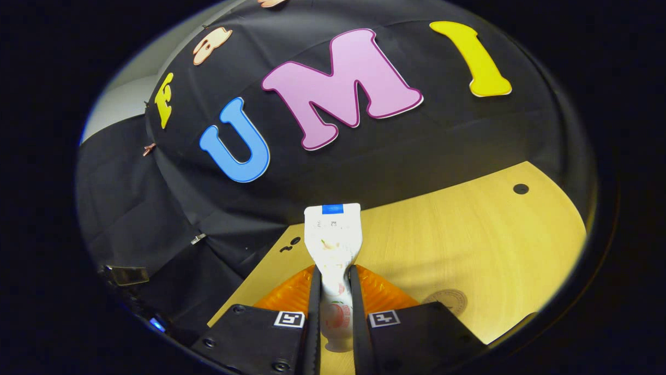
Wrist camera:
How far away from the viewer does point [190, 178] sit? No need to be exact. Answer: roughly 703 millimeters
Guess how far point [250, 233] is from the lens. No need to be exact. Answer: roughly 828 millimeters
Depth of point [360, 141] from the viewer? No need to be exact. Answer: roughly 465 millimeters
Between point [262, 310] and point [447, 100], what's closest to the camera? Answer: point [262, 310]
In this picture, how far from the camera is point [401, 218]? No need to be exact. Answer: roughly 522 millimeters
